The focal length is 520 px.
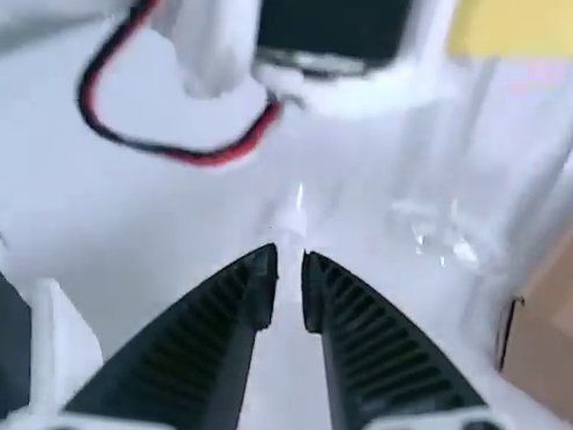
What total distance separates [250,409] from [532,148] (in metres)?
0.272

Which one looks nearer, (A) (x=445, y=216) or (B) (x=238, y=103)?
(A) (x=445, y=216)

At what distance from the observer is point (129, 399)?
0.088m

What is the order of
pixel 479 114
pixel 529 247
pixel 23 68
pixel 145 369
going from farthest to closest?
pixel 23 68 > pixel 479 114 > pixel 529 247 > pixel 145 369

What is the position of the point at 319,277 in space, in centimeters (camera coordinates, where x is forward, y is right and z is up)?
(12.3, 0.8, -1.5)

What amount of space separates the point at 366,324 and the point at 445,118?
1.149 ft

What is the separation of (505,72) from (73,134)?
39.4 cm

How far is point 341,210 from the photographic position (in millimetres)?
354

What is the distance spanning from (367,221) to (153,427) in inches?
10.71

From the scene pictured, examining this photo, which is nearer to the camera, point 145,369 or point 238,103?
point 145,369

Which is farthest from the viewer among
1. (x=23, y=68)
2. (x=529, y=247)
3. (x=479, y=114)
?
(x=23, y=68)

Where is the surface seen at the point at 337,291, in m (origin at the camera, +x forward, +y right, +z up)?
(0.117, 0.011, -0.017)

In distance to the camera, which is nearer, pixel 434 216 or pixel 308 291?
pixel 308 291

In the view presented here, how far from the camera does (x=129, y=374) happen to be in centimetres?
9.2

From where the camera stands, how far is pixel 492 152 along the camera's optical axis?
0.378m

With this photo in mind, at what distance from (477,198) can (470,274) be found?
0.070 metres

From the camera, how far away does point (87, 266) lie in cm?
34.1

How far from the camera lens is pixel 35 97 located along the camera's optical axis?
54.1 centimetres

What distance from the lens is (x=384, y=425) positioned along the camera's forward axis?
0.267ft

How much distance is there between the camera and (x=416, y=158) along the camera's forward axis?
385 mm

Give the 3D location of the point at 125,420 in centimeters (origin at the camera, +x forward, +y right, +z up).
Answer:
(8.3, -2.5, -3.2)

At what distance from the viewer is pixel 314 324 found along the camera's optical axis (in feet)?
0.399

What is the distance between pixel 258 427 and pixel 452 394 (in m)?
0.172
